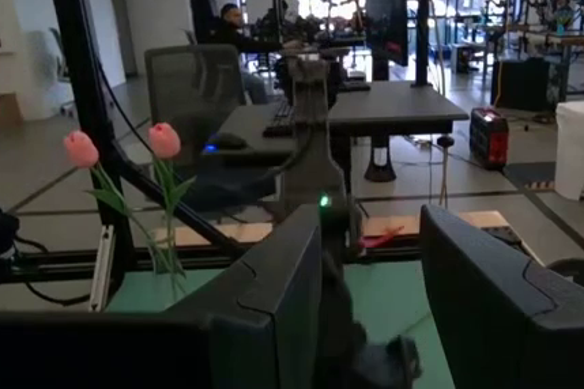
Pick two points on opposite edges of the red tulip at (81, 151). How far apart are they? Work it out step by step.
Physical size ≈ 4.7 cm
Endpoints: (70, 133), (91, 166)
Apparent size = √((91 − 70)² + (166 − 133)²) = 39 px
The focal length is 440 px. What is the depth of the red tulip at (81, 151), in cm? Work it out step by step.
Distance from the camera = focal length × physical size ÷ apparent size = 440 × 4.7 ÷ 39 = 53.0 cm
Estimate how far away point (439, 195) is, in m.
2.962
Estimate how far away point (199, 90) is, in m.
2.090
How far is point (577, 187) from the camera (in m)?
2.795
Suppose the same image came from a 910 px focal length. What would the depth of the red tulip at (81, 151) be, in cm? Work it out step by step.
Distance from the camera = focal length × physical size ÷ apparent size = 910 × 4.7 ÷ 39 = 109.7 cm
